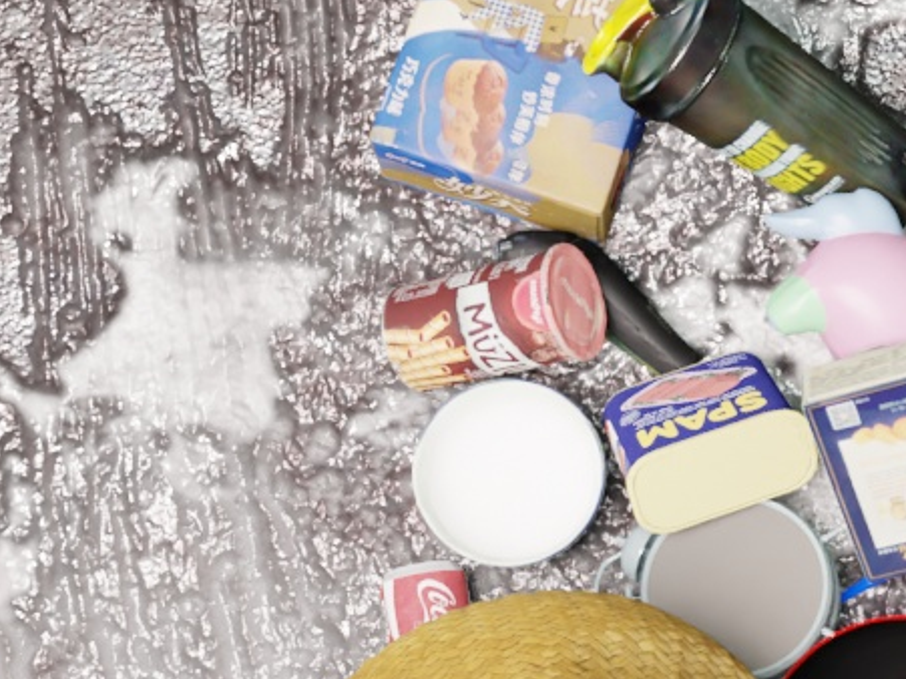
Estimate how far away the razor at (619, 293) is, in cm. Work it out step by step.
Edge pixels: (518, 231), (696, 361)
Real size across the line of sight ≈ 14.2 cm
Apparent size = √((696 − 518)² + (361 − 231)²) = 220 px
Focal length ≈ 1840 px
Depth = focal length × real size / apparent size = 1840 × 14.2 / 220 = 118.8 cm
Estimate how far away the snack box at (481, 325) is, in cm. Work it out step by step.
Edge pixels: (386, 349), (602, 294)
Real size across the line of sight ≈ 13.7 cm
Apparent size = √((602 − 386)² + (349 − 294)²) = 223 px
Depth = focal length × real size / apparent size = 1840 × 13.7 / 223 = 113.0 cm
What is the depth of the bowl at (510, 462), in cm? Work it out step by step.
Edge pixels: (412, 473), (608, 473)
Real size across the line of sight ≈ 12.2 cm
Apparent size = 608 − 412 = 196 px
Depth = focal length × real size / apparent size = 1840 × 12.2 / 196 = 114.5 cm
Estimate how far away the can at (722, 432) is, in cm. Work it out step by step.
Edge pixels: (623, 479), (805, 417)
Real size across the line of sight ≈ 11.9 cm
Apparent size = √((805 − 623)² + (479 − 417)²) = 192 px
Depth = focal length × real size / apparent size = 1840 × 11.9 / 192 = 114.0 cm
